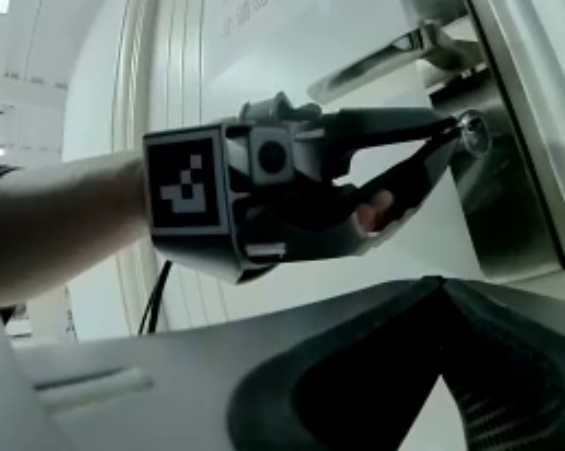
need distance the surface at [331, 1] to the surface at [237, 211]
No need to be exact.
About 32 cm.
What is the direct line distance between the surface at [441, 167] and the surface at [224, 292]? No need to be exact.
About 45 cm.
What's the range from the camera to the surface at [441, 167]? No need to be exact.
About 18 cm.
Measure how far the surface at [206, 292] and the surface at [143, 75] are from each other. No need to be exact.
About 56 cm.
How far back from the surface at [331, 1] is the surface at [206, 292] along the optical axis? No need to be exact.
About 26 cm.
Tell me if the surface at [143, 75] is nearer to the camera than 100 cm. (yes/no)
Yes.
